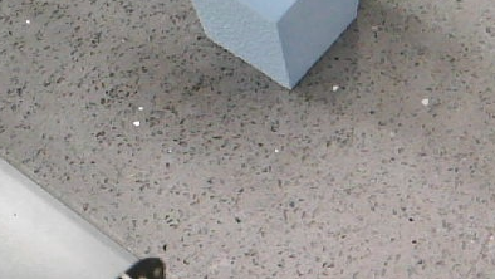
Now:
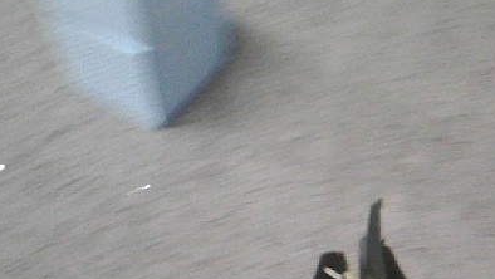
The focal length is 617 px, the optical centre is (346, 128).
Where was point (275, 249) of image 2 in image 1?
[413, 224]
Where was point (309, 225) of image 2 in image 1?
[448, 201]
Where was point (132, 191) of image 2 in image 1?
[271, 152]
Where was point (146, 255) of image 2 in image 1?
[286, 220]
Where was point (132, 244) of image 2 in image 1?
[273, 207]
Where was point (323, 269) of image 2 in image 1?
on the gripper
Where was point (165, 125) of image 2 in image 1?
[302, 82]
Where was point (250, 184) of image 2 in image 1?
[388, 151]
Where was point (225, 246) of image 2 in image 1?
[362, 217]
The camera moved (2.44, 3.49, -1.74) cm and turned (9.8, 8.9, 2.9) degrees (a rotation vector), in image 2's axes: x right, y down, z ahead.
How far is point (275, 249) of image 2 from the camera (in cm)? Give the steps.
In image 1: (413, 224)
Lens distortion: small
Without the rotation = (413, 224) rotated by (-9.8, -8.9, -2.9) degrees = (325, 334)
Disparity in y = 334 - 249 = 85 px
Pixels from centre = 334 - 128 = 206 px
Depth = (focal length × move down - pixels from centre × move ahead) / disparity = (617 × 3.49 - 206 × (-1.74)) / 85 = (2153.33 - (-358.44)) / 85 = 2511.77 / 85 = 29.6 cm
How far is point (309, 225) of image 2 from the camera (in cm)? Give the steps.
In image 1: (448, 201)
Lens distortion: small
Without the rotation = (448, 201) rotated by (-9.8, -8.9, -2.9) degrees = (359, 307)
Disparity in y = 307 - 225 = 82 px
Pixels from centre = 307 - 128 = 179 px
Depth = (focal length × move down - pixels from centre × move ahead) / disparity = (617 × 3.49 - 179 × (-1.74)) / 82 = (2153.33 - (-311.46)) / 82 = 2464.79 / 82 = 30.1 cm
